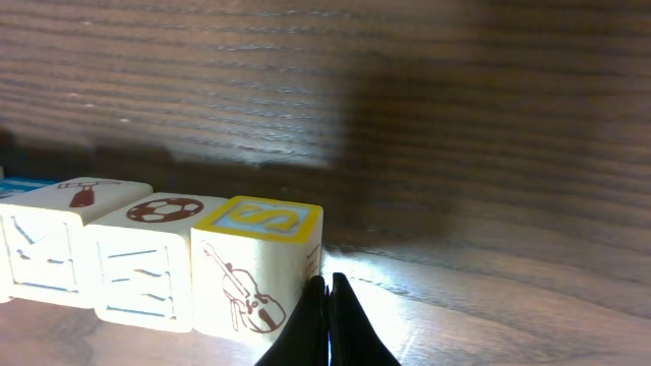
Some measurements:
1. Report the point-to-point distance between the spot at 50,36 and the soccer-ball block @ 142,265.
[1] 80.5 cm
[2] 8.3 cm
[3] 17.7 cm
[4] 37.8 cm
2
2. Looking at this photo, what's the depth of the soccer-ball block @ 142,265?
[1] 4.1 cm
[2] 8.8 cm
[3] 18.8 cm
2
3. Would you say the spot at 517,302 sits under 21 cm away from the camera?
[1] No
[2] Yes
2
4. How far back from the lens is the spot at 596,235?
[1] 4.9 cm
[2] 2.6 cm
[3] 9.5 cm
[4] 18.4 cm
3
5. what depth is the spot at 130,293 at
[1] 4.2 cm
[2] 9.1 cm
2
